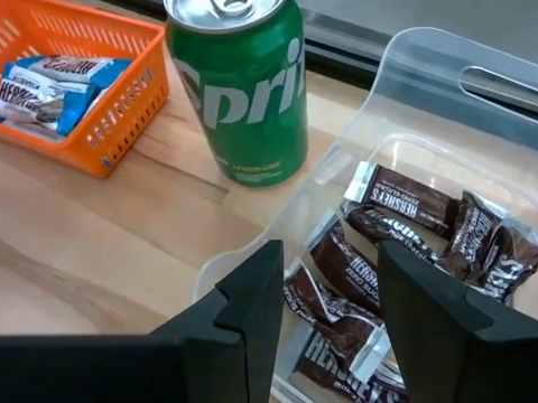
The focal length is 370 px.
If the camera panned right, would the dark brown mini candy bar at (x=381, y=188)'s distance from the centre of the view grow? No
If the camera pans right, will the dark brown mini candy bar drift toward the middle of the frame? Yes
